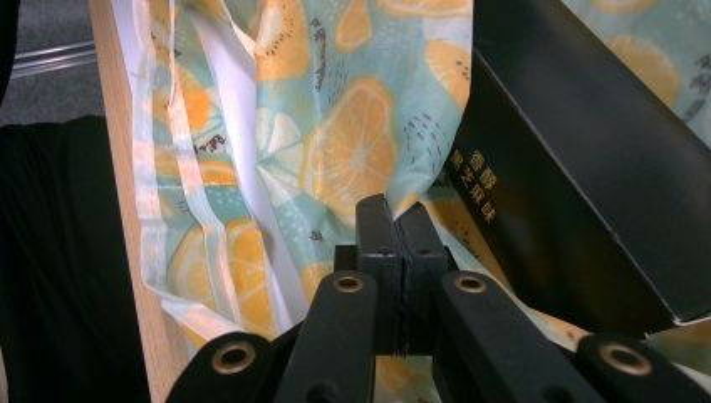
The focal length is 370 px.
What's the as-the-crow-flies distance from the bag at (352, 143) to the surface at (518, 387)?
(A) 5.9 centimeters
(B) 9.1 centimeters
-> (B) 9.1 centimeters
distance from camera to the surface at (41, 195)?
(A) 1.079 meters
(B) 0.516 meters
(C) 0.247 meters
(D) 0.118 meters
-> (C) 0.247 meters
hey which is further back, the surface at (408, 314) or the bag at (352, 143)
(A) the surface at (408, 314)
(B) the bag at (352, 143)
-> (B) the bag at (352, 143)
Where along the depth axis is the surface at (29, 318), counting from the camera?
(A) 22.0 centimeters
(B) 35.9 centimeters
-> (A) 22.0 centimeters
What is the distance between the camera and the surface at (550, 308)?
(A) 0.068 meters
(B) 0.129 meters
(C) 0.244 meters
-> (B) 0.129 meters
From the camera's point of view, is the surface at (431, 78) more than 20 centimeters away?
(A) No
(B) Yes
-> (A) No
